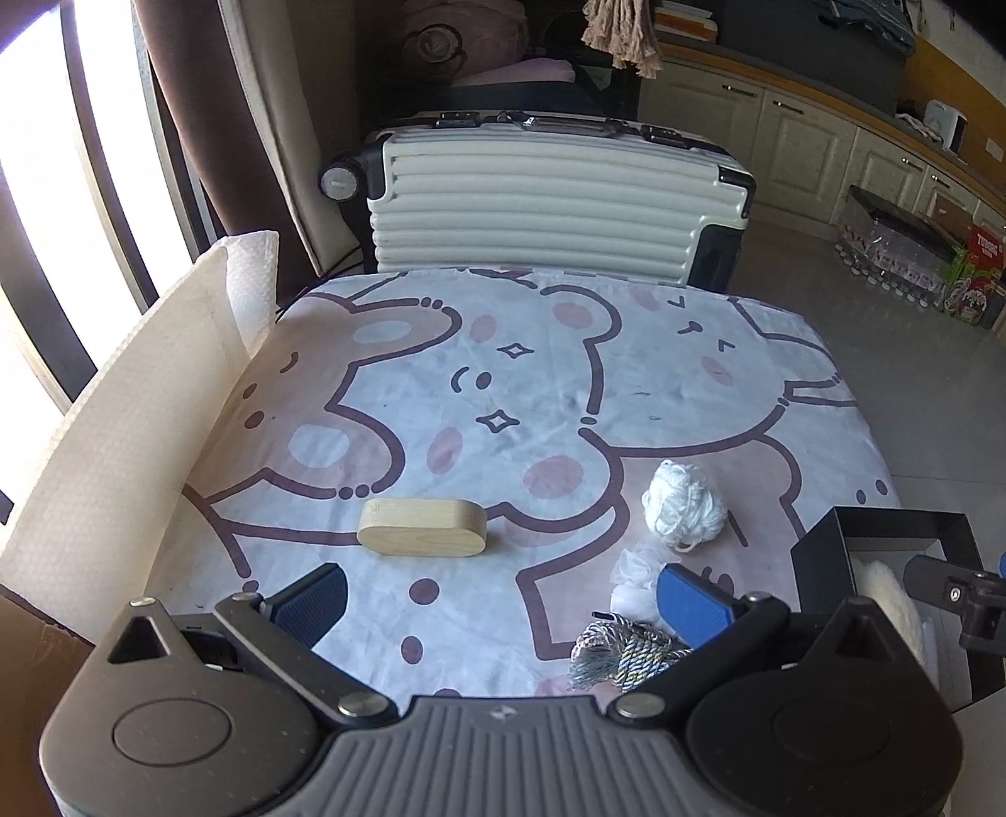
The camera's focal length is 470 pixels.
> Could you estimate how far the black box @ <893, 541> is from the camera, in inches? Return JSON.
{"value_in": 12.3}
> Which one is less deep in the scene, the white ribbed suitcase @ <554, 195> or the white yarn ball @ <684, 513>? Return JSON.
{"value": "white yarn ball"}
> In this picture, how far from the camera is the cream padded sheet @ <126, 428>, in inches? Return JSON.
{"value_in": 11.6}
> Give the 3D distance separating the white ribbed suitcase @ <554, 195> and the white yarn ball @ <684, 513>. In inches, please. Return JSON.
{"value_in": 15.5}
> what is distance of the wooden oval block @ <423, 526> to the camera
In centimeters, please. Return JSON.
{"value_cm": 30.6}
